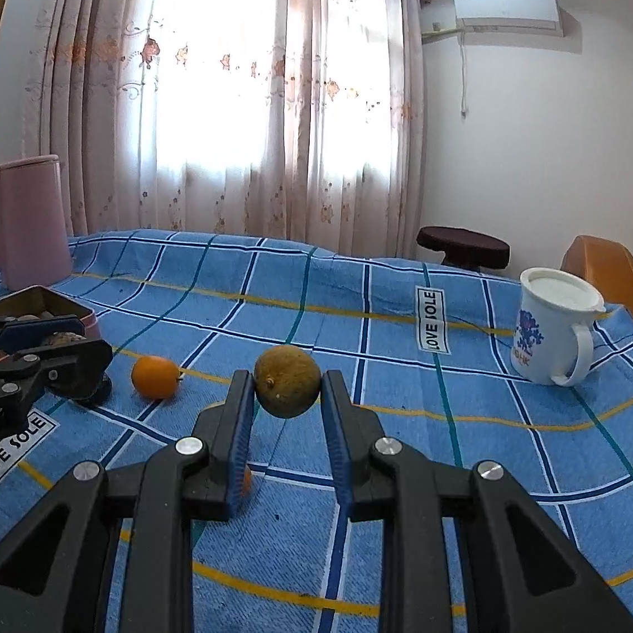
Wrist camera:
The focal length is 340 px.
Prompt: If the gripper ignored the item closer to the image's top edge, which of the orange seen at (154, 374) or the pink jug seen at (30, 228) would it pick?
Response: the orange

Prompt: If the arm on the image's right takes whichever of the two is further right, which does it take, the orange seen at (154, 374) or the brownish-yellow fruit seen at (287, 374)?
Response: the brownish-yellow fruit

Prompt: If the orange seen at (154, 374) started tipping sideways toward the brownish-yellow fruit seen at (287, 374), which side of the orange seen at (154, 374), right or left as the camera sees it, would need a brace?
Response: right

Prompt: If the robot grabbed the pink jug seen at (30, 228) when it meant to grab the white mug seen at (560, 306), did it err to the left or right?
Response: left

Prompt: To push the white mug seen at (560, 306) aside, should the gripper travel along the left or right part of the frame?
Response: right

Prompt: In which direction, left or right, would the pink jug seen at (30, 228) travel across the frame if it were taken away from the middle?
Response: left

